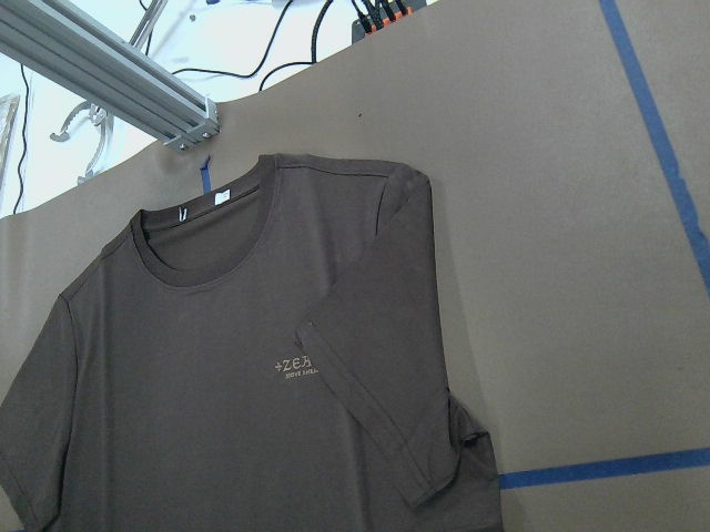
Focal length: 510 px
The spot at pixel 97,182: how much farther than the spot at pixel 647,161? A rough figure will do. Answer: approximately 28 cm
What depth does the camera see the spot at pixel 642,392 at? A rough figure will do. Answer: approximately 32 cm
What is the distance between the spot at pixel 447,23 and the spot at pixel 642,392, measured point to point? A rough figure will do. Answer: approximately 34 cm
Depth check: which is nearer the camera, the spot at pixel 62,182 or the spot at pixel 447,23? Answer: the spot at pixel 447,23
